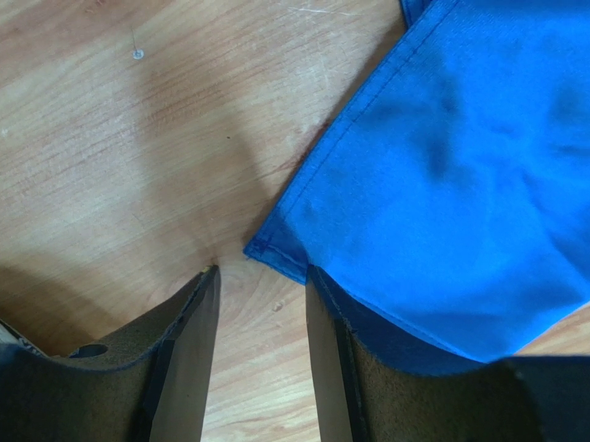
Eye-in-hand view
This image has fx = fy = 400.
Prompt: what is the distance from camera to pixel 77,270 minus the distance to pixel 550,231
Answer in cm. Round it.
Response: -3

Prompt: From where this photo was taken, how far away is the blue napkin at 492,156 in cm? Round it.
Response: 15

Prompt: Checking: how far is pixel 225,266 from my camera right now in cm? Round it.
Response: 15

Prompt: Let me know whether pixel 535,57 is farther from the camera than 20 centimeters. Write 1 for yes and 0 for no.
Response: 0

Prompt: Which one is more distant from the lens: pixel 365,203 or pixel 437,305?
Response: pixel 437,305

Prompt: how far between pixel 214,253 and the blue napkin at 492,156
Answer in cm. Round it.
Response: 11

